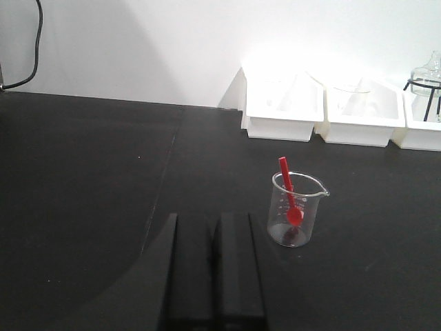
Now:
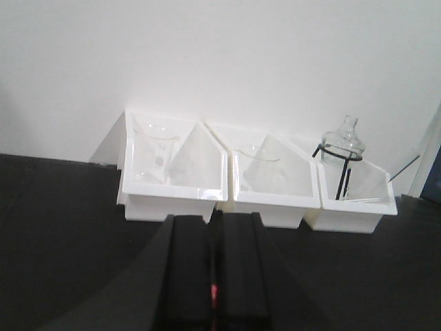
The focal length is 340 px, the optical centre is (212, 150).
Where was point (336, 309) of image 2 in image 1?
[409, 189]
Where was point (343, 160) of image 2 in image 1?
[430, 89]
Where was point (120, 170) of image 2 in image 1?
[240, 110]
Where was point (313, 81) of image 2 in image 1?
[405, 24]
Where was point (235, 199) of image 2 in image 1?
[329, 121]
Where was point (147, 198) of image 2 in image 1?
[263, 121]
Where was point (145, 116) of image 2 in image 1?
[256, 69]
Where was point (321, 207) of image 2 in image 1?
[406, 126]
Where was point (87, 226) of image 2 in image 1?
[224, 140]
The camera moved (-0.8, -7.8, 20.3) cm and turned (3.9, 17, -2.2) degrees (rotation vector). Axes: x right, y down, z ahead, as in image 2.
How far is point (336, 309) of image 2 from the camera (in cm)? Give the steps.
In image 1: (409, 189)
Lens distortion: small
With the camera's turn undone = (409, 189) rotated by (-3.9, -17, 2.2) degrees = (290, 212)
Parallax in y = 212 - 309 = -97 px
Pixels from centre = 212 - 150 = 62 px
Depth = (focal length · move down - pixels from centre · move ahead) / parallax = (340 · (-7.8) - 62 · 20.3) / (-97) = (-2652 - 1258.6) / (-97) = -3910.6 / (-97) = 40.3 cm
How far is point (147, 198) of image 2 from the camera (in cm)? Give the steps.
In image 1: (263, 121)
Lens distortion: small
With the camera's turn undone = (263, 121) rotated by (-3.9, -17, 2.2) degrees = (162, 144)
Parallax in y = 144 - 198 = -54 px
Pixels from centre = 144 - 150 = -6 px
Depth = (focal length · move down - pixels from centre · move ahead) / parallax = (340 · (-7.8) - (-6) · 20.3) / (-54) = (-2652 - (-121.8)) / (-54) = -2530.2 / (-54) = 46.9 cm
